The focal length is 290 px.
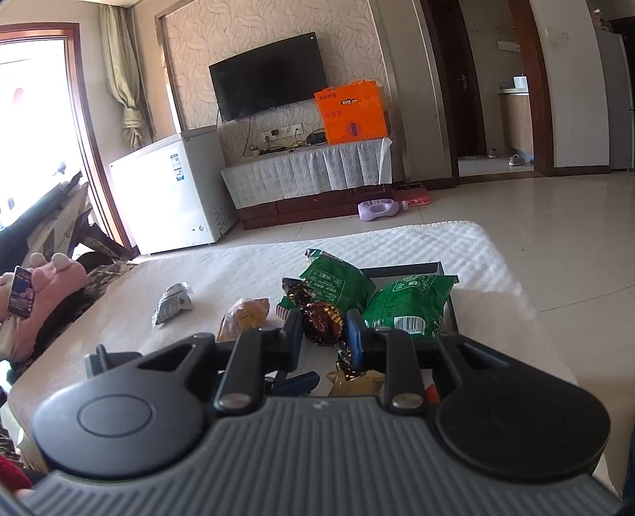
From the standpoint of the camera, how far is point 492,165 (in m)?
2.573

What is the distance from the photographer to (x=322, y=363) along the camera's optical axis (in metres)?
0.303

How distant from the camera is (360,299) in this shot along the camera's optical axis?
329 mm

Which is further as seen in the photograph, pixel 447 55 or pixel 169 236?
pixel 447 55

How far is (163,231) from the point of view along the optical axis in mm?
2083

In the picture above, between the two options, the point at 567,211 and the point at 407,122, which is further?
the point at 407,122

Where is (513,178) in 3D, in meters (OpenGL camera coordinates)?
(1.654, 0.563, -2.122)

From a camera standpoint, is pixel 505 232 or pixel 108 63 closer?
pixel 505 232

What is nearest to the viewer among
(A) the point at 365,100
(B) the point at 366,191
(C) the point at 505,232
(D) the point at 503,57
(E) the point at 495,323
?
(E) the point at 495,323

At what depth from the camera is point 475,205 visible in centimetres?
179.6

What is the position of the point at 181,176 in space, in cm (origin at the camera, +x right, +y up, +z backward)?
(-98.3, 46.5, -184.4)

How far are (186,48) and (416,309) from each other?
2.811 m

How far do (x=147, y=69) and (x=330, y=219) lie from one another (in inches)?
89.22

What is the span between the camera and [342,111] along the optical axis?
172.1cm

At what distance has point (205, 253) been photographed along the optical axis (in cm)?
69.8

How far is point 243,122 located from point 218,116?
25.3 centimetres

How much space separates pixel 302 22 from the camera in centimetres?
181.8

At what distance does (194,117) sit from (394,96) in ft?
5.586

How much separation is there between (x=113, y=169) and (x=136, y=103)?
74.3 cm

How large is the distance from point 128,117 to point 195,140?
99.4 cm

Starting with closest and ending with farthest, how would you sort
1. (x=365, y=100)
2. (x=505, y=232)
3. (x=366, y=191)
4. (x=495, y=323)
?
(x=495, y=323) < (x=505, y=232) < (x=365, y=100) < (x=366, y=191)

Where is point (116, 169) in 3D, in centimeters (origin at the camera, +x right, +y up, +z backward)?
(-164.7, 59.0, -186.9)

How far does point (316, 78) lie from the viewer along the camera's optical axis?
6.419 feet
